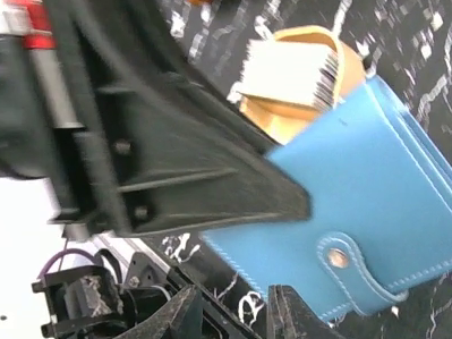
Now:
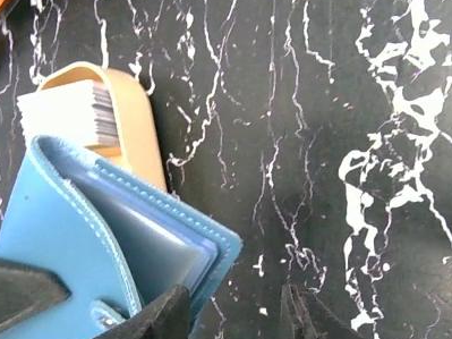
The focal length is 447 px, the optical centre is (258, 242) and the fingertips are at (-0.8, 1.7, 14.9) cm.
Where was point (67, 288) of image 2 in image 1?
[310, 211]
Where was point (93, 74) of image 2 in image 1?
[331, 42]
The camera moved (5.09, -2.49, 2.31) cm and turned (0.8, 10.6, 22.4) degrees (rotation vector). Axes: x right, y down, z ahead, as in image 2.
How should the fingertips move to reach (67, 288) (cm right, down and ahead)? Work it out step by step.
Match in image 1: (310, 211)
Lens distortion: small
Corrected for the turn = (310, 211) rotated by (-0.8, -10.6, -22.4) degrees = (215, 216)
Disparity in x = 215 − 67 = 148 px
Pixels from centre = 215 − 258 = -43 px
Depth = (focal length × move right − pixels from centre × move ahead) / disparity = (447 × 5.09 − (-43) × 2.31) / 148 = (2275.23 − (-99.33)) / 148 = 2374.56 / 148 = 16.0 cm
Right of the camera = (x − centre x) × depth / focal length = (67 − 258) × 16.0 / 447 = -6.8 cm
Down from the camera = (y − centre y) × depth / focal length = (288 − 242) × 16.0 / 447 = 1.6 cm
Offset = (right, down, depth) − fingertips = (-6.8, 1.6, 16.0) − (-0.8, 1.7, 14.9) = (-6.0, -0.1, 1.1) cm
Between the fingers? no
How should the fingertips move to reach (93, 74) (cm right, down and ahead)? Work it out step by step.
Match in image 1: (331, 42)
Lens distortion: small
Corrected for the turn = (331, 42) rotated by (-0.8, -10.6, -22.4) degrees = (170, 52)
Disparity in x = 170 − 93 = 77 px
Pixels from centre = 170 − 258 = -88 px
Depth = (focal length × move right − pixels from centre × move ahead) / disparity = (447 × 5.09 − (-88) × 2.31) / 77 = (2275.23 − (-203.28)) / 77 = 2478.51 / 77 = 32.2 cm
Right of the camera ≈ -12.0 cm
Down from the camera ≈ -12.2 cm
Offset = (right, down, depth) − fingertips = (-12.0, -12.2, 32.2) − (-0.8, 1.7, 14.9) = (-11.2, -13.9, 17.3) cm
Between the fingers? no
